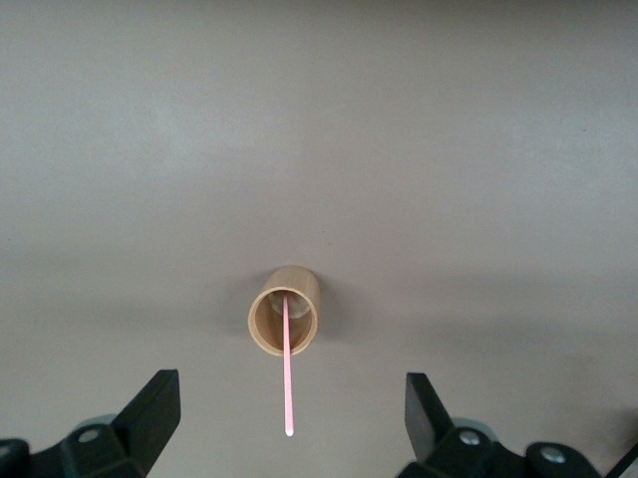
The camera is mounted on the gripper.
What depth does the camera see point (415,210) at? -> 537 millimeters
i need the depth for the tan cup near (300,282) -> 472 millimeters
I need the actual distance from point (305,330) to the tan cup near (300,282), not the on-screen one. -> 62 millimeters
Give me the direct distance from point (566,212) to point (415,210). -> 208 millimeters
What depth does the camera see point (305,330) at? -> 482 millimeters
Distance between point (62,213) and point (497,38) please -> 652 millimeters
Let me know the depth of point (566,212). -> 528 millimeters
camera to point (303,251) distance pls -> 552 millimeters
